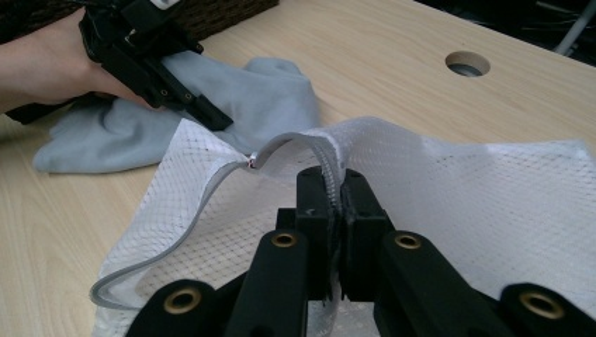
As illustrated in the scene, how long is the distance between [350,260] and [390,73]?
32.2cm

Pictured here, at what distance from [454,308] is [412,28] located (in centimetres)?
43.1

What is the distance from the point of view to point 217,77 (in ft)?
0.945

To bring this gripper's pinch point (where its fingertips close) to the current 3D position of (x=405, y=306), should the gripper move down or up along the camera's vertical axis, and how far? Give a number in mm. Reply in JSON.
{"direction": "down", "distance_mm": 19}

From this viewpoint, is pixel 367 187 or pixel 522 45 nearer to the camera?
pixel 367 187

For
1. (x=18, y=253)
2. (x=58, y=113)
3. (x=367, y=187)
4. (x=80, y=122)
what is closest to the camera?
(x=367, y=187)

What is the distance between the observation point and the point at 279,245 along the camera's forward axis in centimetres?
6.9

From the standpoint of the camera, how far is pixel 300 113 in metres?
0.298

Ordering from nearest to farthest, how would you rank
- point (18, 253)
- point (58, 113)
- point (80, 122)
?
point (18, 253), point (80, 122), point (58, 113)

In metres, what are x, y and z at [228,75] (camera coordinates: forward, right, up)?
(0.292, -0.066, 0.089)

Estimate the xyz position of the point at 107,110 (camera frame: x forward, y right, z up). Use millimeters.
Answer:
(319, -200, 61)

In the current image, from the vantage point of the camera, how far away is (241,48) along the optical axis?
0.404m

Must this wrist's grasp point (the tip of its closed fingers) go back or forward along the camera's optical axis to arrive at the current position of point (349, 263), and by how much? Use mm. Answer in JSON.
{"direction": "back", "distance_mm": 36}

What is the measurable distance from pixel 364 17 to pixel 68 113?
1.271ft

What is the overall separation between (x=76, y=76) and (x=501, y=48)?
46.0 cm

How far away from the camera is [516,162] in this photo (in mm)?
257

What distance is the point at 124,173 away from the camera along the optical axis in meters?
0.294

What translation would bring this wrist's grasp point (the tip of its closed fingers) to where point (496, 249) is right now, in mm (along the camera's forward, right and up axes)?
(111, 138, -53)

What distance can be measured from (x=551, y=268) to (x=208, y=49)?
42.3 centimetres

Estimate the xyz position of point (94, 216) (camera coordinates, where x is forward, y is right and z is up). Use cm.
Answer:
(26.8, -17.9, -4.3)

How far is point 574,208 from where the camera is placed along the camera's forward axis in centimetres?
23.2

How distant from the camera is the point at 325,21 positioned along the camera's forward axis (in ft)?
1.407

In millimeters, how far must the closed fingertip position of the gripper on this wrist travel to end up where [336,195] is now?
17

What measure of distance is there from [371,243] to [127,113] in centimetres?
30.7

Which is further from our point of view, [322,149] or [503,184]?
[503,184]

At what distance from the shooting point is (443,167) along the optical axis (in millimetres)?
259

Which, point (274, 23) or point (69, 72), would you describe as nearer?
point (69, 72)
